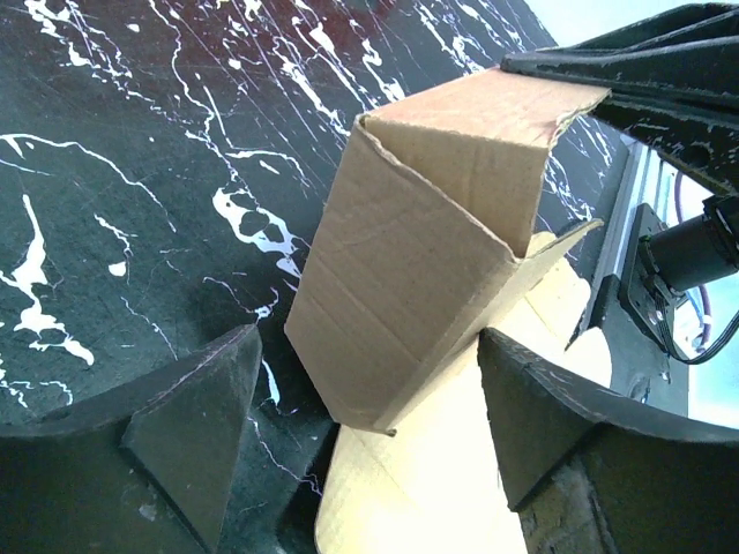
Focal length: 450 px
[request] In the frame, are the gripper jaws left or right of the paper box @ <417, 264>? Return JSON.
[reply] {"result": "left"}
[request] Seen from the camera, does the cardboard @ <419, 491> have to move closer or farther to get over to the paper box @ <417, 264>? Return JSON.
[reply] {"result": "closer"}
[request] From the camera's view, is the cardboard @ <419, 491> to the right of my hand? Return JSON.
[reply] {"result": true}
